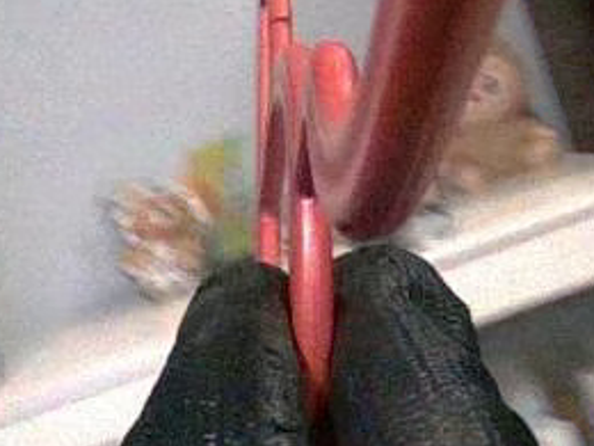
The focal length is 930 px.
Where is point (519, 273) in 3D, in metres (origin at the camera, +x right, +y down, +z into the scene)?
(0.203, 0.046, 0.859)

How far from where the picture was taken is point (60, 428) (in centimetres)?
85.9

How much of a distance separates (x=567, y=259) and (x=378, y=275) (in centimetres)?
80.9

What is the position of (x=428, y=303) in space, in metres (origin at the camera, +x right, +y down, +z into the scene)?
(0.012, 0.007, 0.082)

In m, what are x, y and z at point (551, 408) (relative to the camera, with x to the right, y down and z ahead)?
(0.253, 0.185, 0.940)

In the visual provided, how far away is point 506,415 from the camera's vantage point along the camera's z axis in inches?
2.73

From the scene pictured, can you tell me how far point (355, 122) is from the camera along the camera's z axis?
0.205ft

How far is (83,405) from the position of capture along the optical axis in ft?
2.82

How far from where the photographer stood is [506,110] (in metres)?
1.10

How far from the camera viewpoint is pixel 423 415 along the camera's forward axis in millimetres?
67

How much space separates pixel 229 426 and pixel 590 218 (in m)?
0.84

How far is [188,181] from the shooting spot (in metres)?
1.15

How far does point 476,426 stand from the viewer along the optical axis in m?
0.07

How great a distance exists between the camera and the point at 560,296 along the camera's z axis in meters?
0.87
